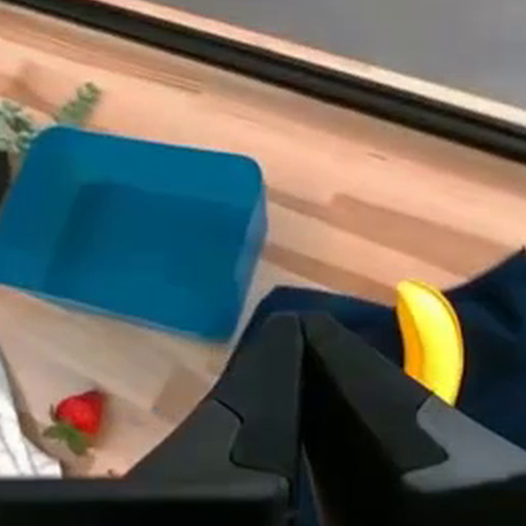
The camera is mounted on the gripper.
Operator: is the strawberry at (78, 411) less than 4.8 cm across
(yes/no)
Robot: yes
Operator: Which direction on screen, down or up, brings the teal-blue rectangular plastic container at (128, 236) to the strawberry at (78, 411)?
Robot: down
